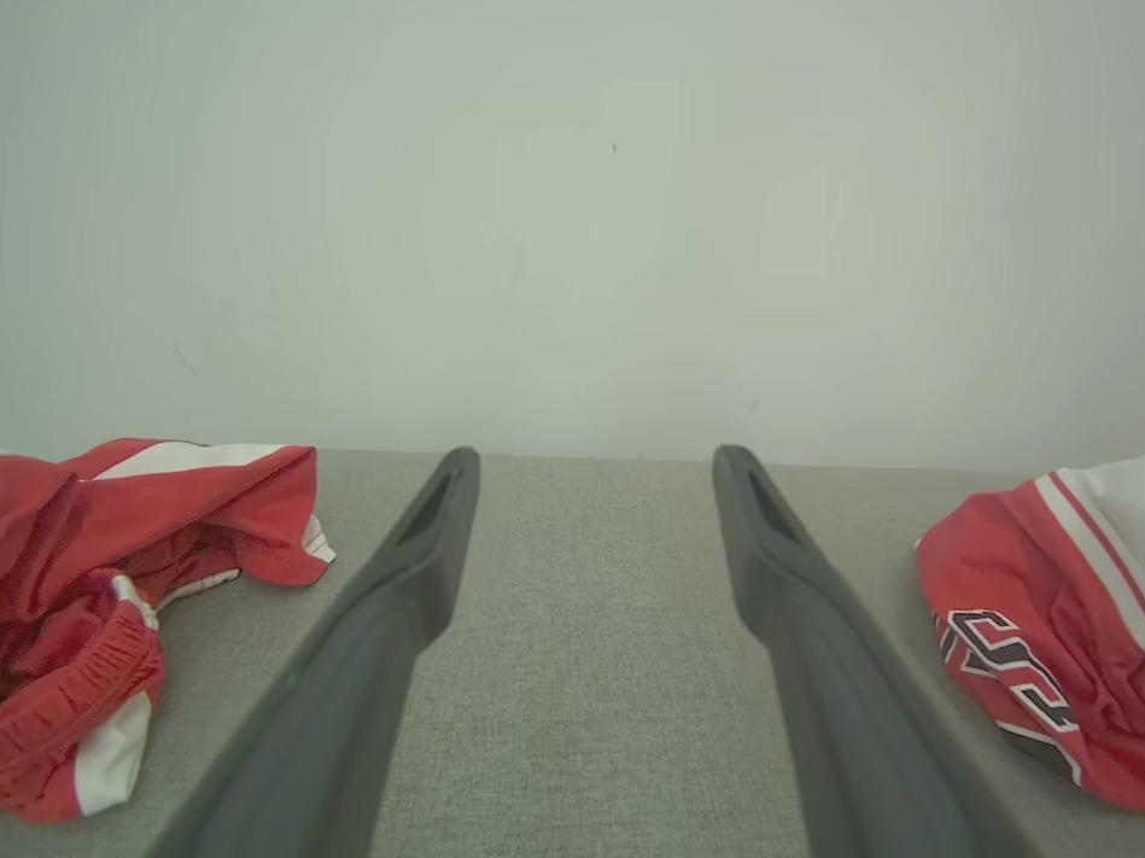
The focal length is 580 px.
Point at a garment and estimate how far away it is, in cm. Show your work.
Position in the image: (6, 564)
Edges: (61, 464), (85, 814)
Size in pixels = √((85 - 61)² + (814 - 464)²) = 351 px
Actual size ≈ 12.9 cm
Distance from the camera = focal length · actual size / size in pixels = 580 · 12.9 / 351 = 21.3 cm
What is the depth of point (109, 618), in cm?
20.4
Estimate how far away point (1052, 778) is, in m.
0.234
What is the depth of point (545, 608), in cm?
29.6
